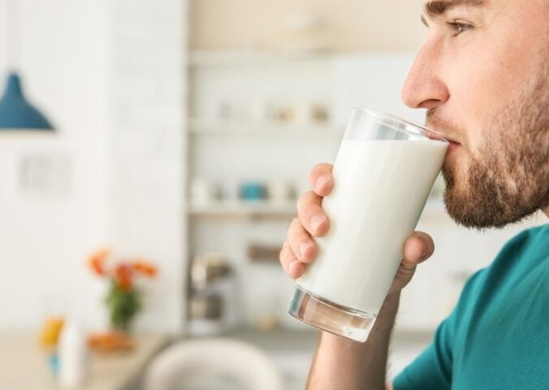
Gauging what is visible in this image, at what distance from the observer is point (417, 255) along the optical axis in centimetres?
78

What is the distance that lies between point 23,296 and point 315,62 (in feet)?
7.29

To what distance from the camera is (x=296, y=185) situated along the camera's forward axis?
3.73m

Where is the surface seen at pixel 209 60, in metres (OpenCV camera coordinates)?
(-0.37, -0.77, 3.63)

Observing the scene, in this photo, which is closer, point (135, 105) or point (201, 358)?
point (201, 358)

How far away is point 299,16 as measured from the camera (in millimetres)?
3627

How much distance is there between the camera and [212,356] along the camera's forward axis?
2.36 m

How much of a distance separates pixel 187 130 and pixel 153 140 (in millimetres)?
211

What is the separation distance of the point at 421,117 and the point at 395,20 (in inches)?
26.2

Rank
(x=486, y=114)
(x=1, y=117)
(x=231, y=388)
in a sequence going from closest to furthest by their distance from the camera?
(x=486, y=114) → (x=1, y=117) → (x=231, y=388)

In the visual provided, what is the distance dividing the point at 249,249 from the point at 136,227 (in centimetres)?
68

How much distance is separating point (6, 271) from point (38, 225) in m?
0.34

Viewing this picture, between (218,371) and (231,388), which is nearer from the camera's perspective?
(218,371)

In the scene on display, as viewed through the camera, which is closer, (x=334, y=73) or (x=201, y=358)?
(x=201, y=358)

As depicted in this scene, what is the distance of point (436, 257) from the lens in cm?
376

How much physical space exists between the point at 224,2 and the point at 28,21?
1160mm

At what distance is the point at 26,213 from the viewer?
12.3ft

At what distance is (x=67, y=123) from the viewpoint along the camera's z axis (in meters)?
3.74

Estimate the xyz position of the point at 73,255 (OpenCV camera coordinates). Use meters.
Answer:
(-1.19, 0.36, 3.77)

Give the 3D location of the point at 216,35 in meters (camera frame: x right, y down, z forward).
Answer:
(-0.35, -0.95, 3.79)

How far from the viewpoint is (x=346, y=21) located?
3.80m

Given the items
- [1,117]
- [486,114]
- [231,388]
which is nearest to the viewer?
[486,114]

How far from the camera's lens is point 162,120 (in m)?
3.58
